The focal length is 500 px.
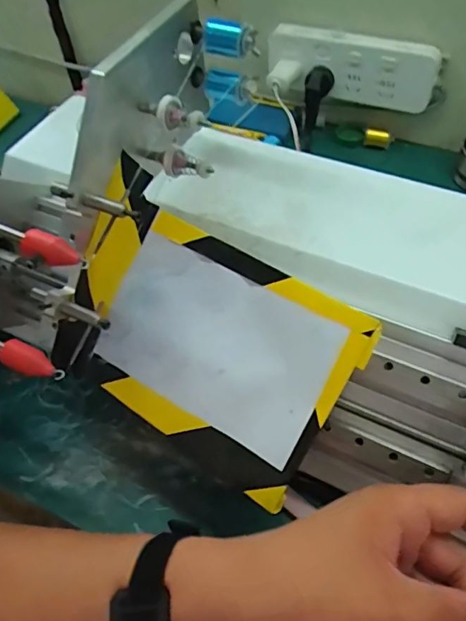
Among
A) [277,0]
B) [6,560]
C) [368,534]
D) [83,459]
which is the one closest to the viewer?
[368,534]

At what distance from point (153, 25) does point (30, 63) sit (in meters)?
0.631

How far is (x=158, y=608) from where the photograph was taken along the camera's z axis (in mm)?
272

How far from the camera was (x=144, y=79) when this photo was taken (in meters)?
0.363

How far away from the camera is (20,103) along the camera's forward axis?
0.952m

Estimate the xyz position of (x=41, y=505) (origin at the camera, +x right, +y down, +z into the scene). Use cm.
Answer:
(-15.9, 16.2, 41.2)

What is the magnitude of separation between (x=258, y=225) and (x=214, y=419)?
6.22 inches

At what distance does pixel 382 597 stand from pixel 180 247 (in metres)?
0.261

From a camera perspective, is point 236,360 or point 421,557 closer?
point 421,557

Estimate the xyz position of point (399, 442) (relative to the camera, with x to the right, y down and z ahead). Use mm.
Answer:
(120, 95, 360)

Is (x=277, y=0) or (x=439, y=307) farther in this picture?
(x=277, y=0)

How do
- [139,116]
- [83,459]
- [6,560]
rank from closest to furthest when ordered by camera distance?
[6,560] < [139,116] < [83,459]

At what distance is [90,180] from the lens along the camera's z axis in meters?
0.346

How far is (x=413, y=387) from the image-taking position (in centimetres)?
34.6

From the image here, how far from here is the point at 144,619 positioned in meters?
0.275

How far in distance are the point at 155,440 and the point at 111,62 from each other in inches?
11.95

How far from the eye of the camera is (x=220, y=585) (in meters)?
0.264

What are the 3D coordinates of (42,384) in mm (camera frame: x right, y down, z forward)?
(-182, 71, 478)

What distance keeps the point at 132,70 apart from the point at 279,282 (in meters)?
0.178

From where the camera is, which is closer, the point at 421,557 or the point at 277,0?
the point at 421,557

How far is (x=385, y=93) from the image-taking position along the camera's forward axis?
61.9 centimetres

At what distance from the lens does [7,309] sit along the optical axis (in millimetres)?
474

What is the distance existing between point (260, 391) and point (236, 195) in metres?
0.176
